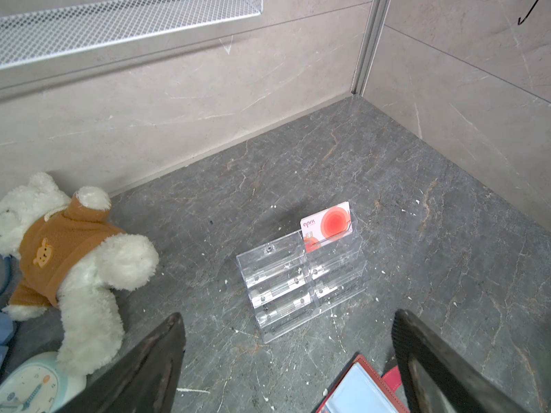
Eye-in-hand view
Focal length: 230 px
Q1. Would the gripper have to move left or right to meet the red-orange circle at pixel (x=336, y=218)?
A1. right

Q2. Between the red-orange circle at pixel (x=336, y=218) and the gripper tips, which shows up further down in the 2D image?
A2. the gripper tips

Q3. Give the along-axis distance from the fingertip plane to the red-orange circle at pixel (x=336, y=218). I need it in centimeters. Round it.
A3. 26 centimeters

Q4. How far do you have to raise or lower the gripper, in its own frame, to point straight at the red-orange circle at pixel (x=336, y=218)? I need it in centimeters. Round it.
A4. down: 11 centimeters

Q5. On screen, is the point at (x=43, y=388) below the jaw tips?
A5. yes

